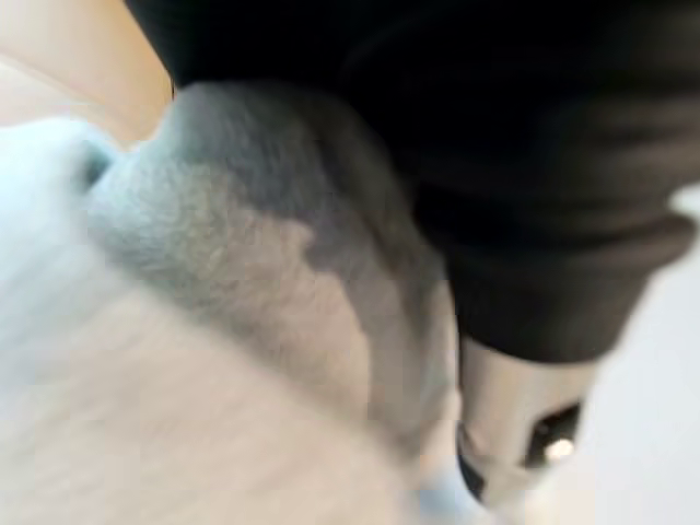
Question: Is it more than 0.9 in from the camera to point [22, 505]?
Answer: Yes

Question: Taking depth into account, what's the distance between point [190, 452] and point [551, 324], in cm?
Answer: Around 7 cm

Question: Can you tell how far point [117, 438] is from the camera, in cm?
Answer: Around 6 cm

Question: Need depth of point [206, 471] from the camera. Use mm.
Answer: Around 62 mm

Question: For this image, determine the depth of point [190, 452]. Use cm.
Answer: Around 6 cm

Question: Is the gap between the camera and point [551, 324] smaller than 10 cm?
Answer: Yes

